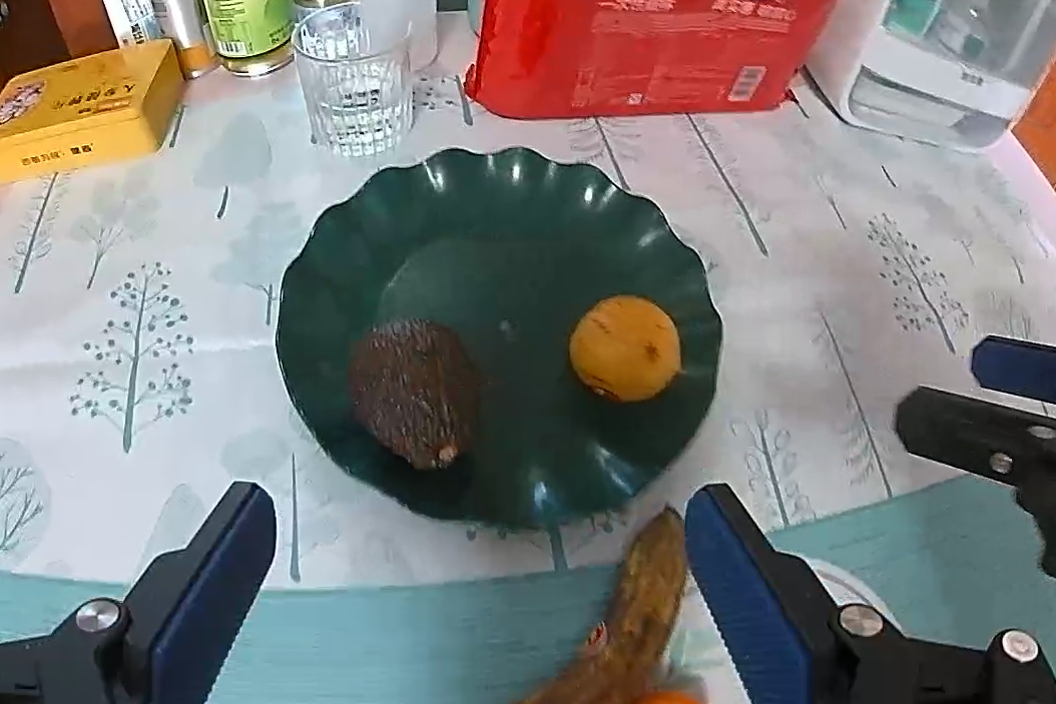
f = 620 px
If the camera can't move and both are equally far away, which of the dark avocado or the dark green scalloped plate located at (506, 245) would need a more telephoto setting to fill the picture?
The dark avocado.
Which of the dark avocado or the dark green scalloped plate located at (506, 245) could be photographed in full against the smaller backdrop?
The dark avocado.
